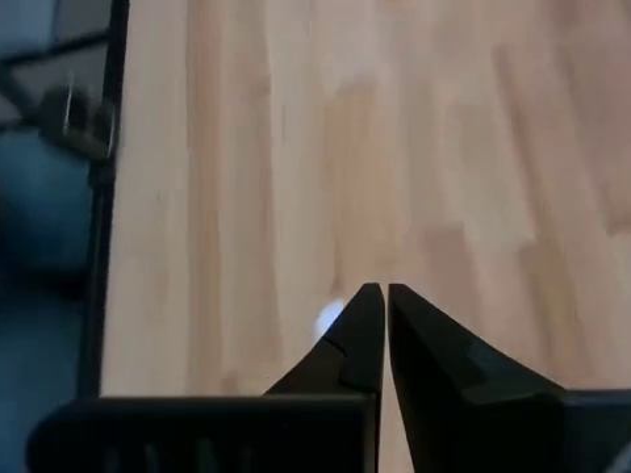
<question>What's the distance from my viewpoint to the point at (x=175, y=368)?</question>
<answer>~12.5 in</answer>
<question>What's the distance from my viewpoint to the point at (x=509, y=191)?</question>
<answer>~11.1 in</answer>
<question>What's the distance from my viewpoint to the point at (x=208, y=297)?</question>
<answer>~12.8 in</answer>
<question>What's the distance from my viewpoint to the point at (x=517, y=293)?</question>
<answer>~10.3 in</answer>
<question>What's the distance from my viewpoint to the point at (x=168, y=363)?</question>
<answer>~12.6 in</answer>
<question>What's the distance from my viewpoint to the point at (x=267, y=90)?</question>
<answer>~14.6 in</answer>
